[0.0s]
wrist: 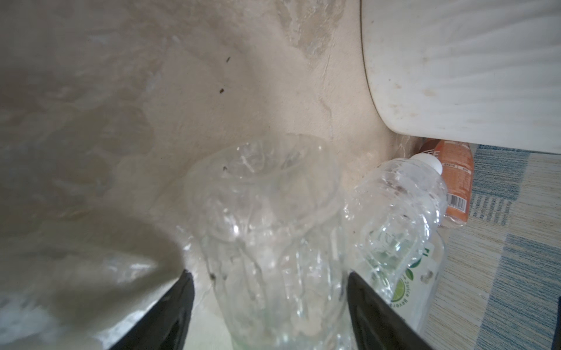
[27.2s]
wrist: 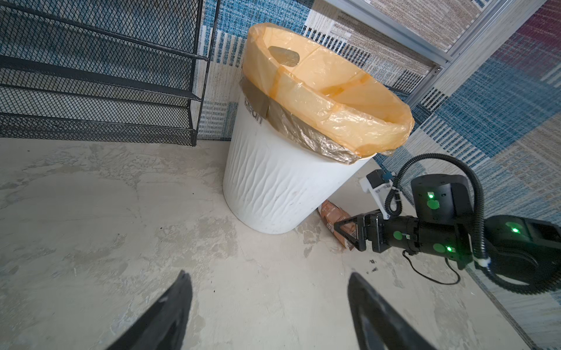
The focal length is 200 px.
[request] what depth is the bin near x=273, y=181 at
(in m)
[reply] 0.304 meters
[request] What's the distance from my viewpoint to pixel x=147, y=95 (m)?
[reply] 0.419 meters
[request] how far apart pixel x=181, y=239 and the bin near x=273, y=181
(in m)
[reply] 0.199 meters
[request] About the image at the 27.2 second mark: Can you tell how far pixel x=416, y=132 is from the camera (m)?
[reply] 0.760 meters
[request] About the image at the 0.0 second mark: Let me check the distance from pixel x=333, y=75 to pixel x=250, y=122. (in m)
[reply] 0.076 meters
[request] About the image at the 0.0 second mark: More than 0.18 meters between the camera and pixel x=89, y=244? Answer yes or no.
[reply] no
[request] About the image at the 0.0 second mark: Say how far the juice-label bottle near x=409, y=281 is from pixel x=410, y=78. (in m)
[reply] 0.158 meters
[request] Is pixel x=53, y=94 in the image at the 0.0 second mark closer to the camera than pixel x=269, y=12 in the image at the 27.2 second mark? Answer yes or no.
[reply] yes
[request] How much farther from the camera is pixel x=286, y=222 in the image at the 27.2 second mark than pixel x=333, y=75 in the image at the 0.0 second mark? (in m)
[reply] 0.244 meters
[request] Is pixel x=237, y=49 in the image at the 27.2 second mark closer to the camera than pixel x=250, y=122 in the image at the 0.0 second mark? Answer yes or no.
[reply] no
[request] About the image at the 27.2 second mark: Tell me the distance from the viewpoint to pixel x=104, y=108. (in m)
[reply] 0.399 meters
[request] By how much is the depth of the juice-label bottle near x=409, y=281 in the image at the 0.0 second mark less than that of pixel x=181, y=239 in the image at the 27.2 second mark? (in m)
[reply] 0.183 meters
